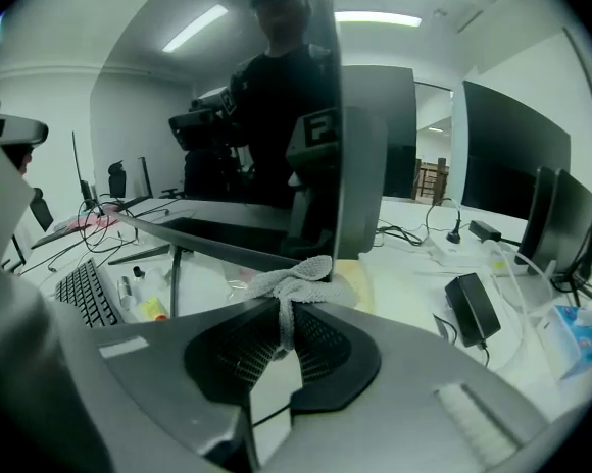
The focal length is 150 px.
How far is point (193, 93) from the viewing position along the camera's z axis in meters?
2.175

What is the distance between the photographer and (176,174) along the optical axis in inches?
107.49

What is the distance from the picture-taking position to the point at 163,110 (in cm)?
189.2

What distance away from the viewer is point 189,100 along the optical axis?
2279mm

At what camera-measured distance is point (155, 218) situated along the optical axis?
49.7 centimetres

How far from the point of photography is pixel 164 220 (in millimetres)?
475
